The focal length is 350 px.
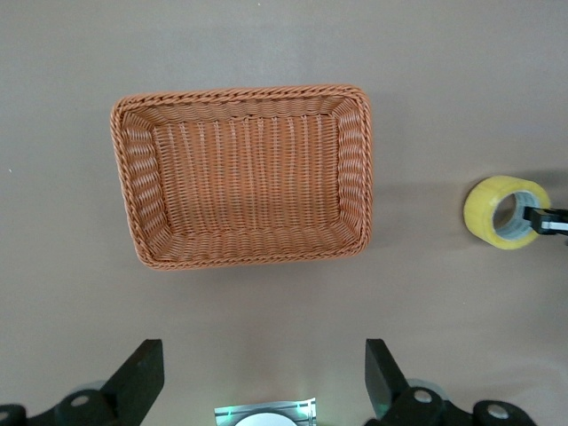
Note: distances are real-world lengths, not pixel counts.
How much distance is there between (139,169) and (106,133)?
83 millimetres

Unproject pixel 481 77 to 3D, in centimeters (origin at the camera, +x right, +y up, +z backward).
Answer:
(29.5, 21.1, -51.7)

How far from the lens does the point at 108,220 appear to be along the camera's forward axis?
1.754 ft

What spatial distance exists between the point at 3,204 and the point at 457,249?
0.734 meters

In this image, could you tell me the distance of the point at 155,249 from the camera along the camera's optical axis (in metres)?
0.501

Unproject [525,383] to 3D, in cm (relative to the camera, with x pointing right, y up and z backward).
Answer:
(48.2, -33.7, -68.8)

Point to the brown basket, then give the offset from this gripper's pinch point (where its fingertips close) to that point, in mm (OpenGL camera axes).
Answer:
(244, 177), offset (-55, 122, -366)

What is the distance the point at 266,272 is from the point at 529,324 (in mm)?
513

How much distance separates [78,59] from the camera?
0.471 metres

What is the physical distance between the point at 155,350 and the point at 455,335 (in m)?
0.646

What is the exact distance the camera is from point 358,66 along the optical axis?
49.9 centimetres

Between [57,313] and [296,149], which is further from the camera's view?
[57,313]

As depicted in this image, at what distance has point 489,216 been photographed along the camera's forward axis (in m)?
0.525

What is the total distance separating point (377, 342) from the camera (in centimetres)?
14.4

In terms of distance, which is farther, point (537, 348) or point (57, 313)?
point (537, 348)

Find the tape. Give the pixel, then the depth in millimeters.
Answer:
(506, 212), 582 millimeters

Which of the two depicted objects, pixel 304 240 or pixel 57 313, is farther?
pixel 57 313

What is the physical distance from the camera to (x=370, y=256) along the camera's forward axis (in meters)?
0.584

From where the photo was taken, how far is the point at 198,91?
1.447 feet
